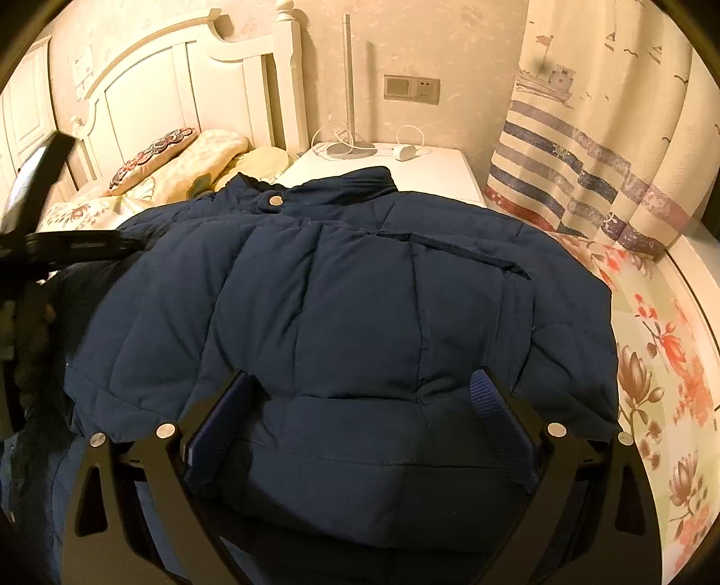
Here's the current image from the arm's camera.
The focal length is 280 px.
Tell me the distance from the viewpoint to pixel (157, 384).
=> Approximately 9.9 cm
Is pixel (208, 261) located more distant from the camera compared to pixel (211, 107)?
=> No
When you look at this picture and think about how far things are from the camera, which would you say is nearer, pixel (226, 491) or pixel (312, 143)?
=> Pixel (226, 491)
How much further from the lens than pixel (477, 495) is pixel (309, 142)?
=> Approximately 80.6 cm
